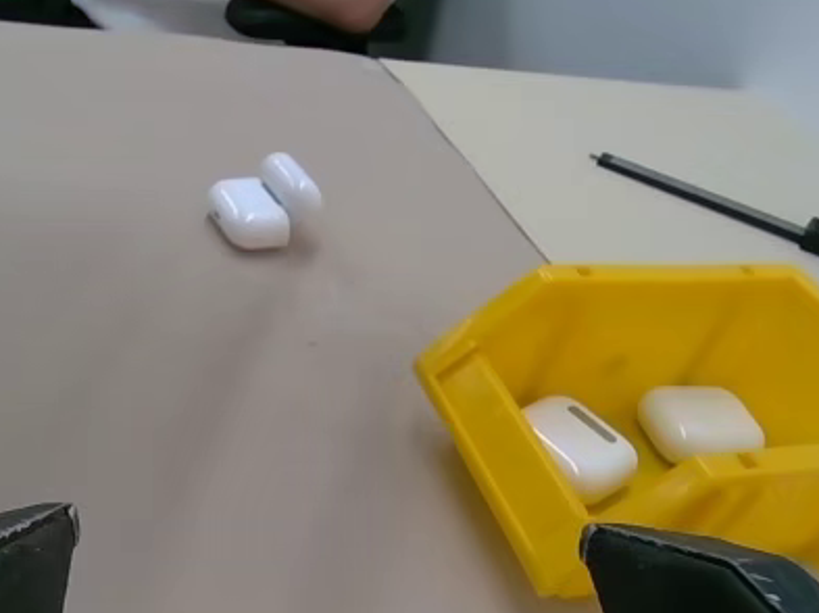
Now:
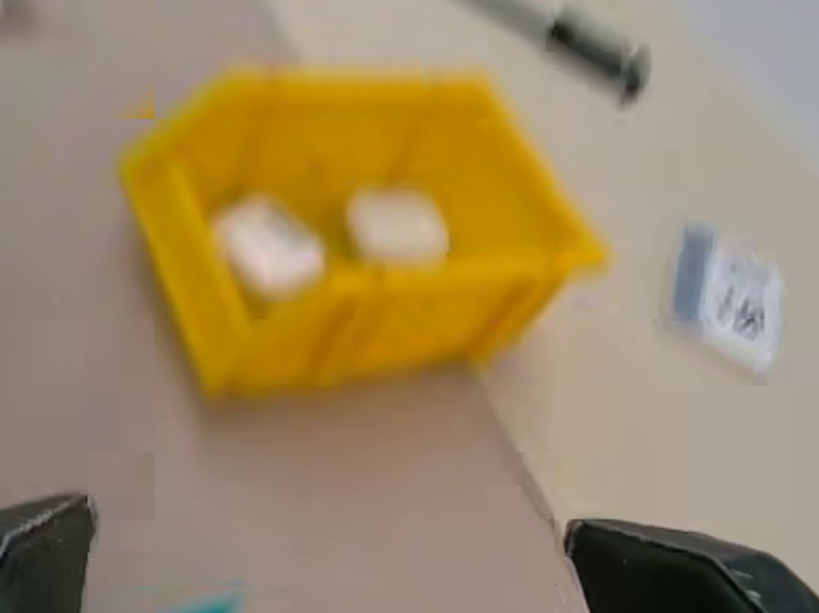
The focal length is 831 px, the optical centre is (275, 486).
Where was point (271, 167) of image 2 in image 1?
[576, 362]
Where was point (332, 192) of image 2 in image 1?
[627, 395]
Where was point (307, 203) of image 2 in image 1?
[607, 400]
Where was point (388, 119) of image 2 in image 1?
[697, 312]
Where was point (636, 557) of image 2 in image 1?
on the gripper
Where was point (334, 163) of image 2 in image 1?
[638, 358]
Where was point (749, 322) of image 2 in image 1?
out of view
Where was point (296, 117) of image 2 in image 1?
[607, 311]
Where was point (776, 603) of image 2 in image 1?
on the gripper
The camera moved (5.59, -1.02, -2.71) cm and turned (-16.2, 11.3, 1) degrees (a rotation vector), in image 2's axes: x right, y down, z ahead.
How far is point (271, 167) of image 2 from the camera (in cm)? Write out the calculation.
In image 1: (576, 362)
Lens distortion: small
With the camera's turn undone = (576, 362) rotated by (16.2, -11.3, -1) degrees = (413, 113)
Parallax in x = 413 - 271 = 142 px
Pixels from centre = 413 - 275 = 138 px
Depth = (focal length * move right - pixels from centre * move ahead) / parallax = (831 * 5.59 - 138 * (-2.71)) / 142 = (4645.29 - (-373.98)) / 142 = 5019.27 / 142 = 35.3 cm
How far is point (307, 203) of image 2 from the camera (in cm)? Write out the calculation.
In image 1: (607, 400)
Lens distortion: small
With the camera's turn undone = (607, 400) rotated by (16.2, -11.3, -1) degrees = (441, 156)
Parallax in x = 441 - 307 = 134 px
Pixels from centre = 441 - 275 = 166 px
Depth = (focal length * move right - pixels from centre * move ahead) / parallax = (831 * 5.59 - 166 * (-2.71)) / 134 = (4645.29 - (-449.86)) / 134 = 5095.15 / 134 = 38.0 cm
